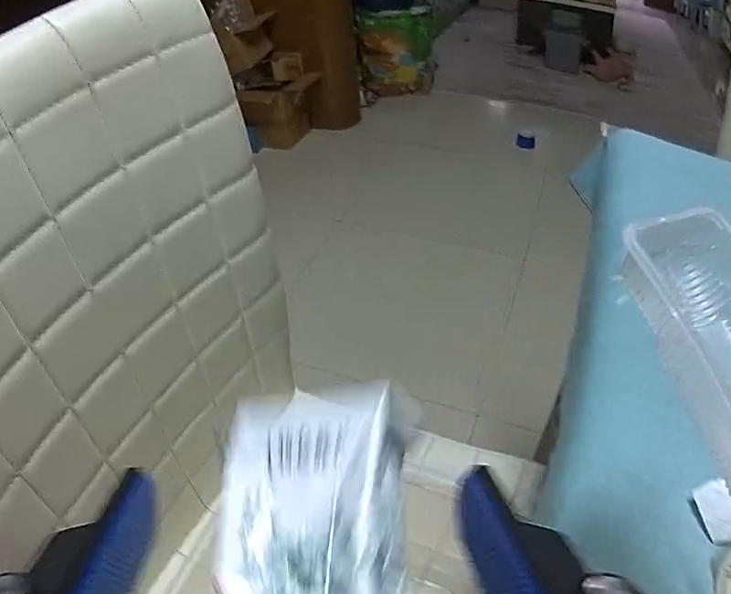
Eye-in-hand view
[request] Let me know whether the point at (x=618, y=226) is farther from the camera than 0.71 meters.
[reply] No
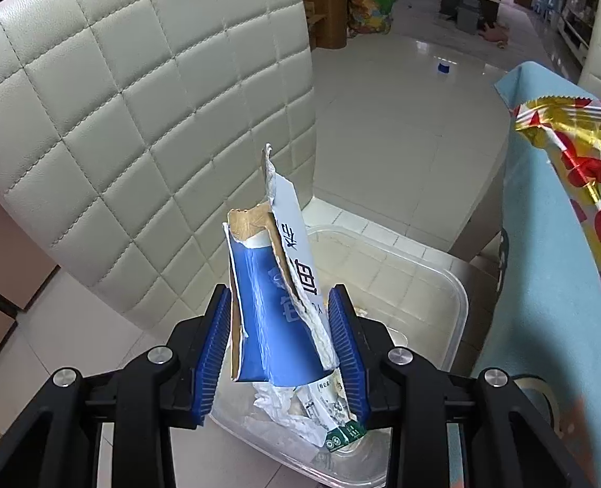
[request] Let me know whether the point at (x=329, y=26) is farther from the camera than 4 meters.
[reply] No
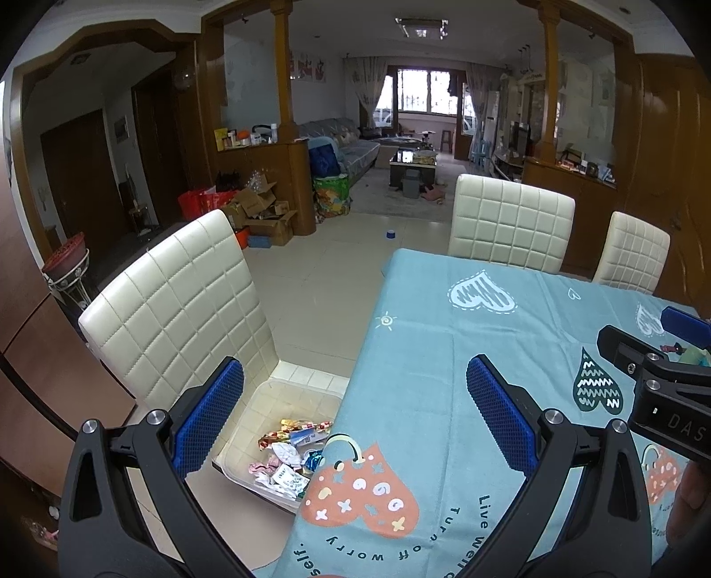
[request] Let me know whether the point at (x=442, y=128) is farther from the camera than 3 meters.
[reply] Yes
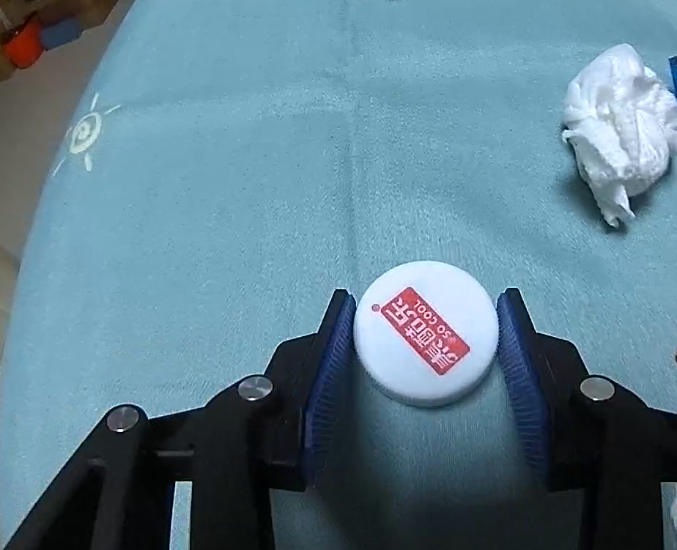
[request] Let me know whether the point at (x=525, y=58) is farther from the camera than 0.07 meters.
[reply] Yes
